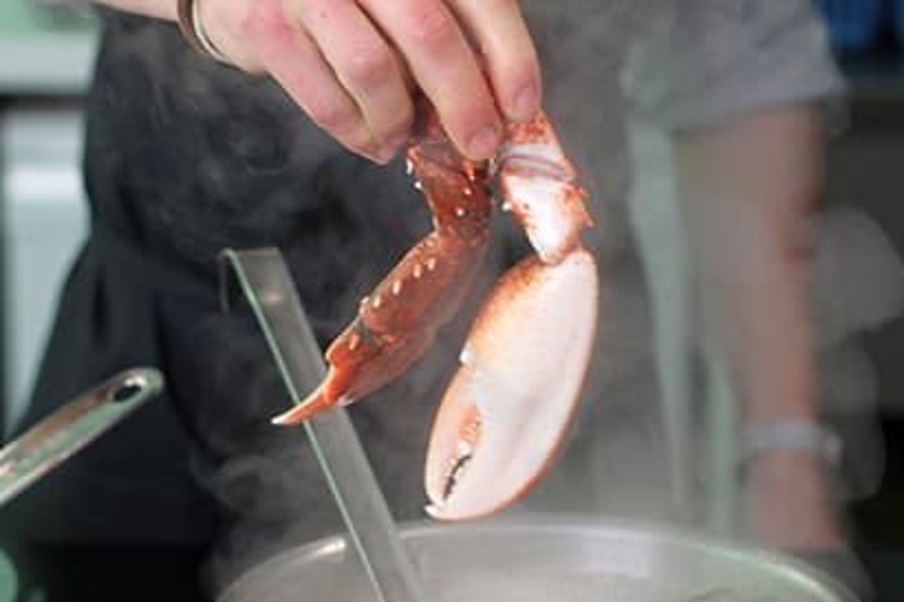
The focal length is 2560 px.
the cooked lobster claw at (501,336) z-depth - 98.5 cm
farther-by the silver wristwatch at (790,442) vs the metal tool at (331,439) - 63.4 cm
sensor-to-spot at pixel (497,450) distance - 99.1 cm
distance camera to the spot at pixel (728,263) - 173.1 cm
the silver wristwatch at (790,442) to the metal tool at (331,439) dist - 68.3 cm
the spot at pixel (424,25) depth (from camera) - 97.8 cm
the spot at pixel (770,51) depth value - 166.0 cm
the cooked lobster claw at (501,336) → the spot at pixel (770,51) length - 72.4 cm
